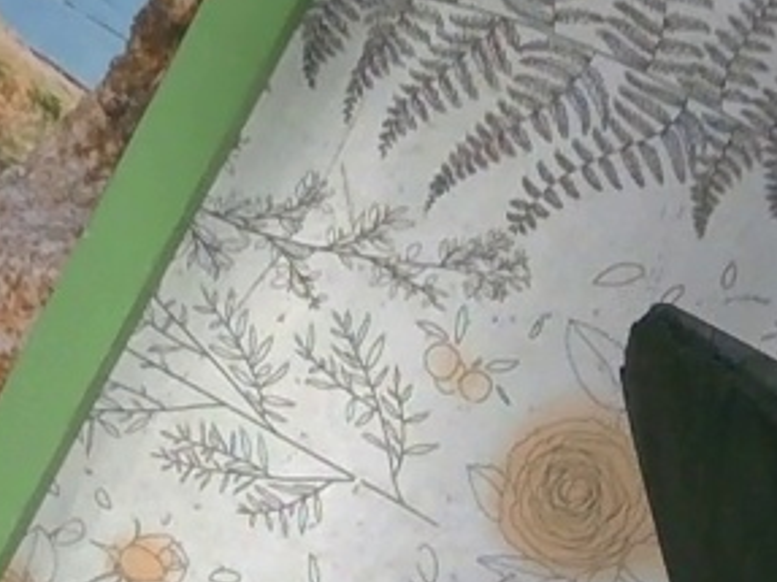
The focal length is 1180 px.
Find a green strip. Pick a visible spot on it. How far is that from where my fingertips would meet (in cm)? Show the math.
Where the fingertips would meet: at (289, 333), depth ≈ 14.9 cm
Green strip: at (136, 236), depth ≈ 29.5 cm
Ahead = object depth - fingertip depth = 29.5 - 14.9 = 14.6 cm
Right of the fingertips ≈ -3.9 cm
Down from the fingertips ≈ -0.6 cm
Straight-line distance = √(ahead² + right² + down²) = √(14.6² + (-3.9)² + (-0.6)²) = 15.1 cm
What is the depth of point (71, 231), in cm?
31.2
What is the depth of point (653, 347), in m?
0.14
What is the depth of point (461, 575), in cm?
30.6
